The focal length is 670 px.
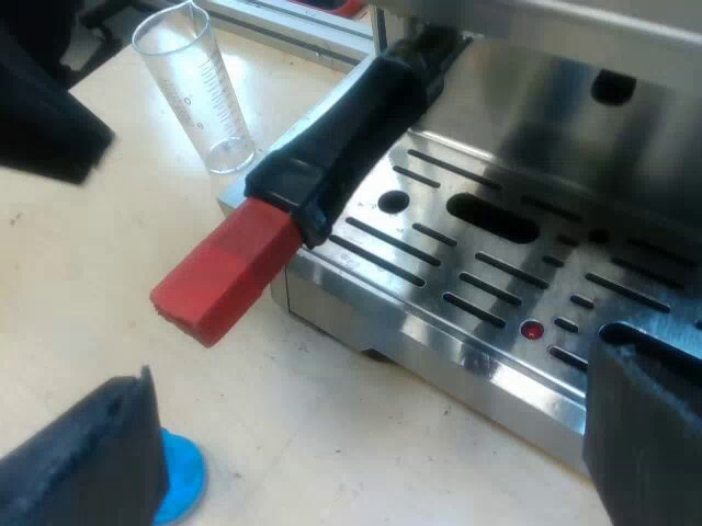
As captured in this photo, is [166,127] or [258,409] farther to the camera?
[166,127]

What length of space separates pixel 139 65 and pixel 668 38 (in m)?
0.568

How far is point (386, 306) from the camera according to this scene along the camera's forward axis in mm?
352

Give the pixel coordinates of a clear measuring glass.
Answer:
(197, 89)

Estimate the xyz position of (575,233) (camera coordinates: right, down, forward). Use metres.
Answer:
(0.113, -0.022, 0.354)

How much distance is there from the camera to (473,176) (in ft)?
1.289

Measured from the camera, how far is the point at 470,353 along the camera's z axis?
1.074 ft

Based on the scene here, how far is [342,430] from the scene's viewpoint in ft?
1.225

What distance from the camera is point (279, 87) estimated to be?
0.571 metres

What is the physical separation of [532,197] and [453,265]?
0.205 feet

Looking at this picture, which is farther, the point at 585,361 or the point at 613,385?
the point at 585,361

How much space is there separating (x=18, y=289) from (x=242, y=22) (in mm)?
310

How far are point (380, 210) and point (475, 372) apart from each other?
4.55 inches

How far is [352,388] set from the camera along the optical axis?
0.387 m

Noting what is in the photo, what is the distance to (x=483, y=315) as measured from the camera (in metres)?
0.338

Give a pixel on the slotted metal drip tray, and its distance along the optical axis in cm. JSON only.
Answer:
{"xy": [494, 286], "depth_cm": 34.4}

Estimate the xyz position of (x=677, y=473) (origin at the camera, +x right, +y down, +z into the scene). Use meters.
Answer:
(0.037, 0.023, 0.079)

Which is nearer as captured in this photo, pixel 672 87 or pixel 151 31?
pixel 672 87

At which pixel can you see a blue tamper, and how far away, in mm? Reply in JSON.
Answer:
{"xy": [182, 476], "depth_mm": 354}

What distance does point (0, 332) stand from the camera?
0.463 meters
